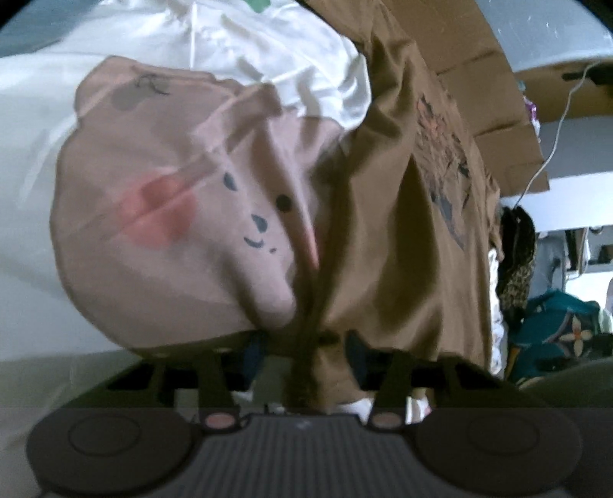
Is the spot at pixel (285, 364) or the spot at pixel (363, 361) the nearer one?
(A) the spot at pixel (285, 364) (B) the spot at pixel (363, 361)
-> (B)
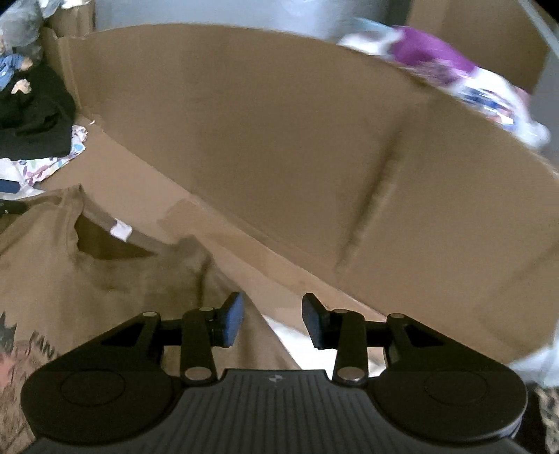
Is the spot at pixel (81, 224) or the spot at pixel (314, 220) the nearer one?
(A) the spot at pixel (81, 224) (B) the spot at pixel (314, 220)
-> (B)
